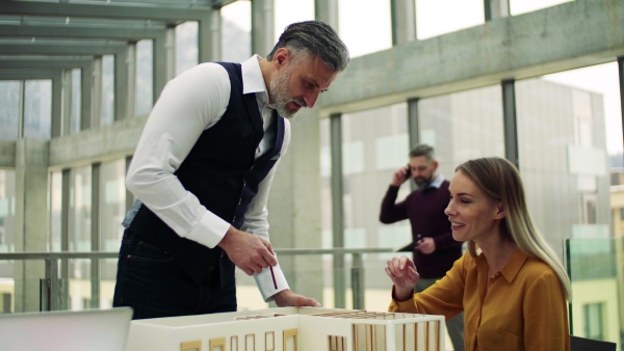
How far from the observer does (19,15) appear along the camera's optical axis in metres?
9.42

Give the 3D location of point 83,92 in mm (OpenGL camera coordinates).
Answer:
(-3802, 1377, -12109)

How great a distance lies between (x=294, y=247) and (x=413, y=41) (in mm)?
2554

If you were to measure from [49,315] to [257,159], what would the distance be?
3.10ft

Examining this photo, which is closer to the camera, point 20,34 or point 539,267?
point 539,267

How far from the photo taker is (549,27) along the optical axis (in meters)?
5.85

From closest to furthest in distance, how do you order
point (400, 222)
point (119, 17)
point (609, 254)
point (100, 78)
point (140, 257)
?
point (140, 257)
point (609, 254)
point (400, 222)
point (119, 17)
point (100, 78)

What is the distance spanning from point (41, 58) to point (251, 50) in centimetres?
398

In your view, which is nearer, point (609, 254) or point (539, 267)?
point (539, 267)

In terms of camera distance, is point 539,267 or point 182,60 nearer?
point 539,267

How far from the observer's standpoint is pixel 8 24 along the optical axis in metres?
10.1

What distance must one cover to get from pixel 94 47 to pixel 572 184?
26.7ft

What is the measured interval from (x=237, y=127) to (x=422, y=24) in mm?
5847

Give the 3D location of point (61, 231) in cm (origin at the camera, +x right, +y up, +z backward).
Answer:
(-426, -95, -1238)

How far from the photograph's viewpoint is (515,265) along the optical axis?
183 centimetres

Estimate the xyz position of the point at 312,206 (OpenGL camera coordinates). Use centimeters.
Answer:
(1, -34, -808)

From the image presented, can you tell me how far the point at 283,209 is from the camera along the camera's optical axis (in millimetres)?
8055

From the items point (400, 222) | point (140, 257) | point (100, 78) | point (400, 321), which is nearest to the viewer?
point (400, 321)

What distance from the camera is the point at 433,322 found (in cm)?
113

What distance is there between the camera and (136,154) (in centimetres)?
152

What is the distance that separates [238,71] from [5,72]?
34.8ft

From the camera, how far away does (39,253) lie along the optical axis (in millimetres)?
4359

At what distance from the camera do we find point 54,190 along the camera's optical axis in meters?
12.6
